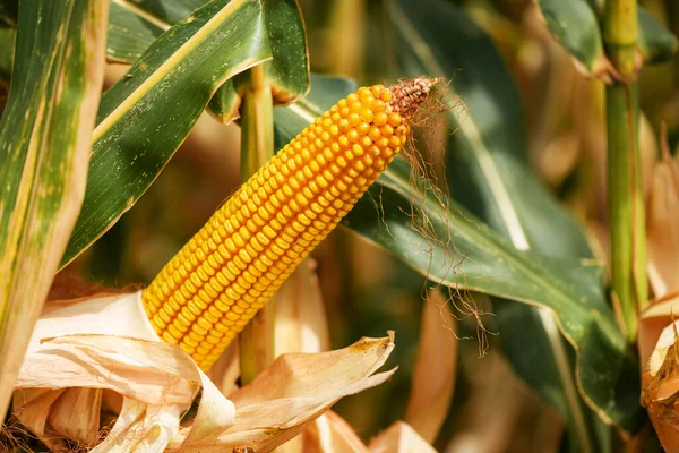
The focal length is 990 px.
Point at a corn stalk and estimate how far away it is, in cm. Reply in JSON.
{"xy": [250, 164], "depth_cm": 63.1}
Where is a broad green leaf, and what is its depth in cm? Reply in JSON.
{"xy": [486, 264], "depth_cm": 67.6}
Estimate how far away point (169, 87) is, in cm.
59.4
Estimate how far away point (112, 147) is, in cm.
58.6
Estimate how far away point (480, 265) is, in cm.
67.1
